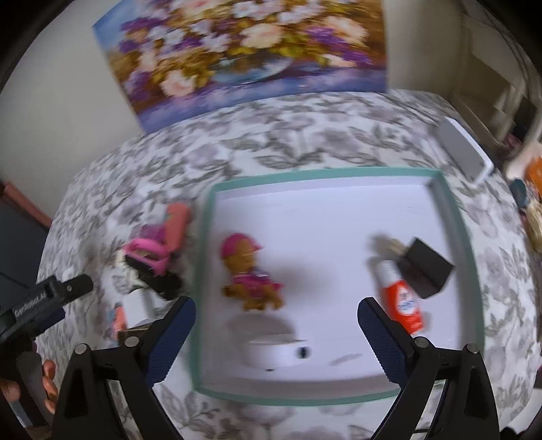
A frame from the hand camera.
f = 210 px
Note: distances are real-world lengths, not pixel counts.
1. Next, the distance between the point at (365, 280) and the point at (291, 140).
Somewhere around 22.0 cm.
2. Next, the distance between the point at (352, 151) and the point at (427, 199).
Somewhere around 12.1 cm.
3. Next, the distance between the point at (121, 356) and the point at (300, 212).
Somewhere around 21.0 cm.
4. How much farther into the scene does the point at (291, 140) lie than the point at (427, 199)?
by 8.0 cm
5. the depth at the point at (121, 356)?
The depth is 5.2 cm.
